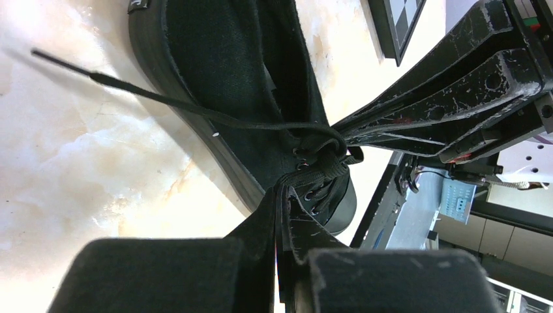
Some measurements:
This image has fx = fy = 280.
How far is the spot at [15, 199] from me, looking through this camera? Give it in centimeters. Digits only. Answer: 11.4
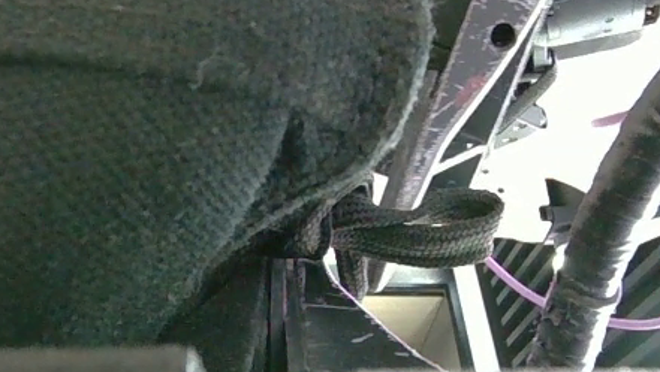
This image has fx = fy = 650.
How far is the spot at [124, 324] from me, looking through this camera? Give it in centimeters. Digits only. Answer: 6.6
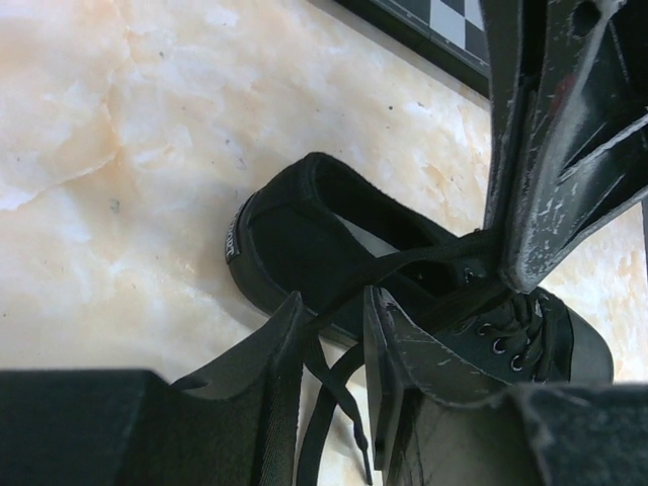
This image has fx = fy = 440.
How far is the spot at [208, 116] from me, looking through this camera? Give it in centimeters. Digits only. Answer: 22.9
